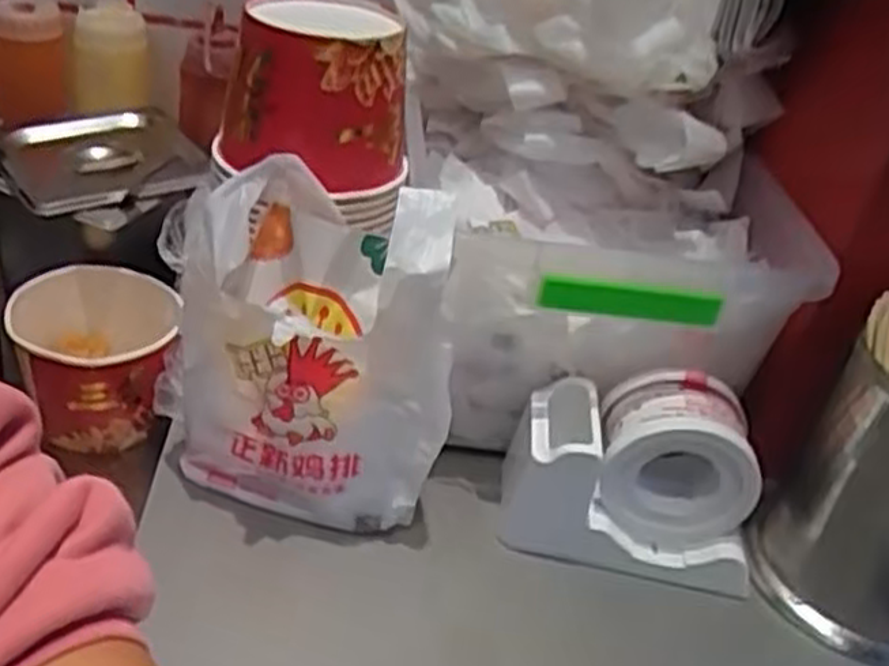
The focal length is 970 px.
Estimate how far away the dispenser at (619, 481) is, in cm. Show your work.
Endpoints: (501, 484), (761, 484)
Actual span ≈ 16.3 cm
Apparent span = 761 - 501 = 260 px
Depth = focal length × actual span / apparent span = 970 × 16.3 / 260 = 60.8 cm
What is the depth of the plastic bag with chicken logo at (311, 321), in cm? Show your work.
Endpoints: (292, 156), (295, 518)
Actual span ≈ 22.8 cm
Apparent span = √((295 - 292)² + (518 - 156)²) = 362 px
Depth = focal length × actual span / apparent span = 970 × 22.8 / 362 = 61.1 cm
